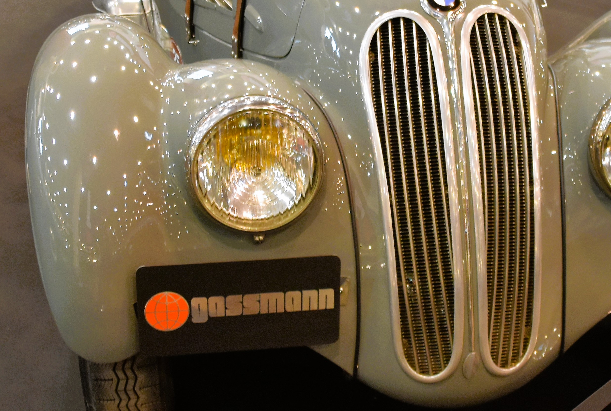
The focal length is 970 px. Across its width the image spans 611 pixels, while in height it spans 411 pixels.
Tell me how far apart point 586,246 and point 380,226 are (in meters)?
0.45

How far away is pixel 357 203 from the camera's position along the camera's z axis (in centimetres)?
199

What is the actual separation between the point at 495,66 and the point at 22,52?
2973 millimetres

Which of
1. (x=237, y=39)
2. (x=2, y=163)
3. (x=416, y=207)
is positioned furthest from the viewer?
(x=2, y=163)

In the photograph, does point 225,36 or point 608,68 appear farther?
point 225,36

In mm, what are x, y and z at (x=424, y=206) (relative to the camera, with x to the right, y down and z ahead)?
(244, 1, 1984)

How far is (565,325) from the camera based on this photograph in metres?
2.04

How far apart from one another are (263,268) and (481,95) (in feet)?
1.91

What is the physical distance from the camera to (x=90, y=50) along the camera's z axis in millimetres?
2089

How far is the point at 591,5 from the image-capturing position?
15.9ft

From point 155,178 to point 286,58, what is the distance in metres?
0.54

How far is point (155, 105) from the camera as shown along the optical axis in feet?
6.61

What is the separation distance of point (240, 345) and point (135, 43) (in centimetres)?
69

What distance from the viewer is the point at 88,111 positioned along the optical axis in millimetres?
1986

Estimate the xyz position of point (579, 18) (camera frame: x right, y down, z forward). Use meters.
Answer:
(1.37, -0.93, 4.69)

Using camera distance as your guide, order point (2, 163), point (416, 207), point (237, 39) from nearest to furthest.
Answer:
point (416, 207) → point (237, 39) → point (2, 163)

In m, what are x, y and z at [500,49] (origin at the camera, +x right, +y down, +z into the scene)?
(0.43, -0.34, 2.08)

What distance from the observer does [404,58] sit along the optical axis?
2050mm

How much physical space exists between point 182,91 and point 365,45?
0.40 m

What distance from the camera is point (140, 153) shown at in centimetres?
196

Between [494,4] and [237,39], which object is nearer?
[494,4]

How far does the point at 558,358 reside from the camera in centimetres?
234
